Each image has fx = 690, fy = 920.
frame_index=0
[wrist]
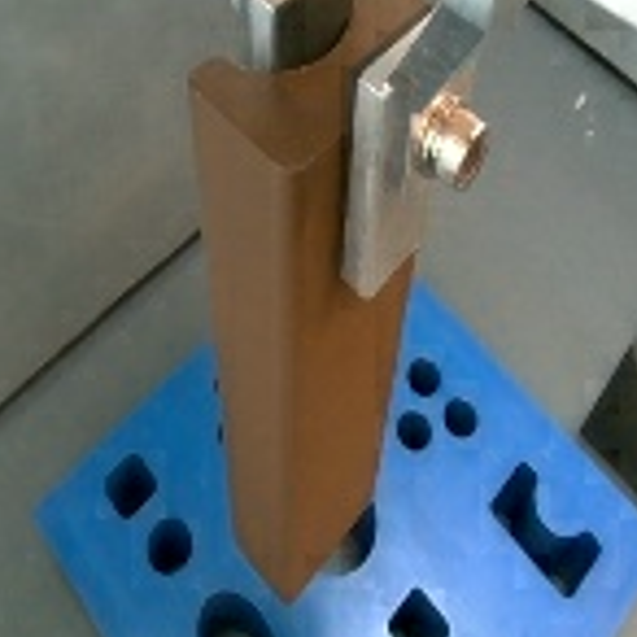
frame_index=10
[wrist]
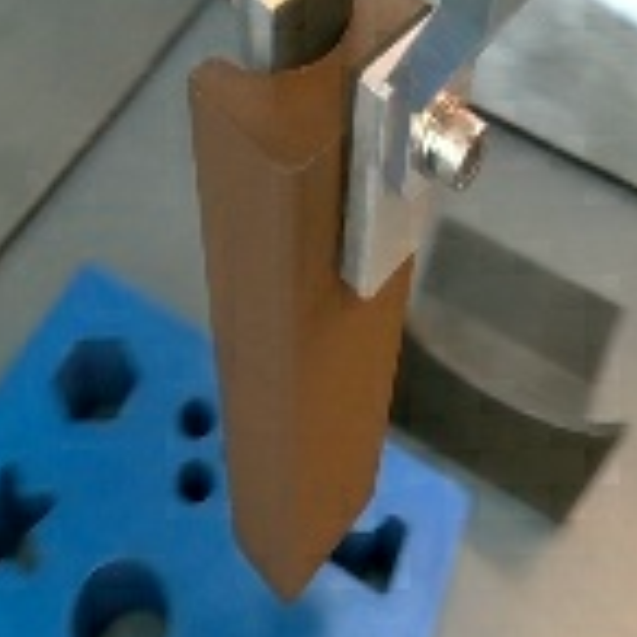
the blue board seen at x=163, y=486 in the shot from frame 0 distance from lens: 34.5 centimetres
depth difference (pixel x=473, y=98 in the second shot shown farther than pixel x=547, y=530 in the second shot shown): 16.2 centimetres
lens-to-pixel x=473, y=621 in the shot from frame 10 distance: 35.6 centimetres
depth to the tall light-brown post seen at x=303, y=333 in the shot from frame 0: 15.3 centimetres
